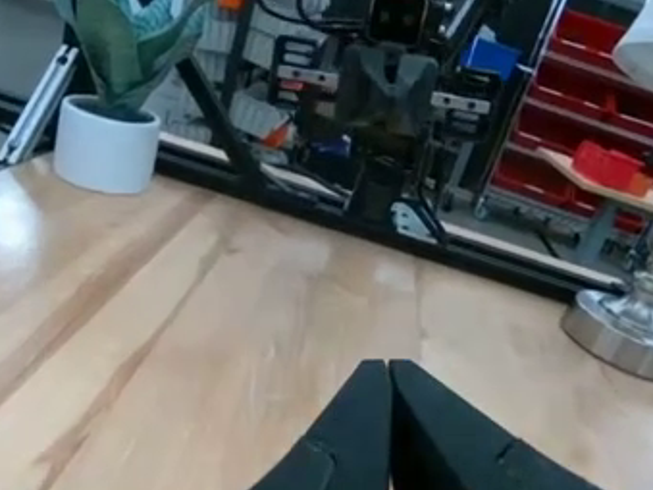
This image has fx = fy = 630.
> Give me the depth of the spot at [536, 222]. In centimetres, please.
456.5
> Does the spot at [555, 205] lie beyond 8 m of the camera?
No.
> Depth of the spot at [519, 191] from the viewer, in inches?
178.5
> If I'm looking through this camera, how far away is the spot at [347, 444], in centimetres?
7.1
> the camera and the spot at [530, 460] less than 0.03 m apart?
No.
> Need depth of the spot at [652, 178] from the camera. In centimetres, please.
250.5
